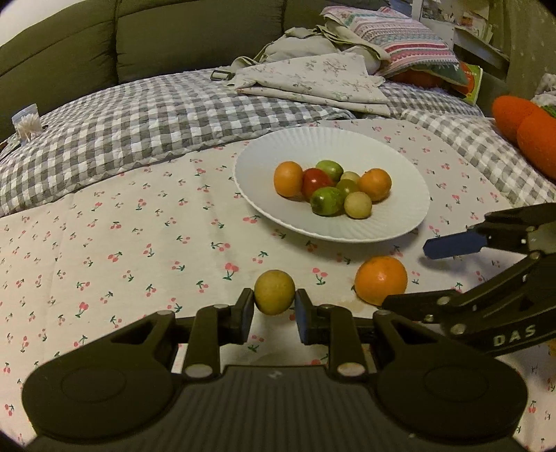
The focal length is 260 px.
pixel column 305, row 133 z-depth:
332 millimeters
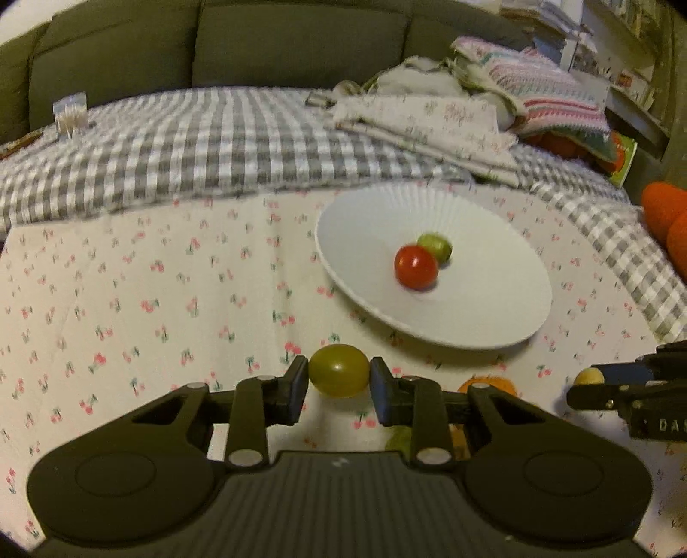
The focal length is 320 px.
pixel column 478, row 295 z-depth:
266 millimeters
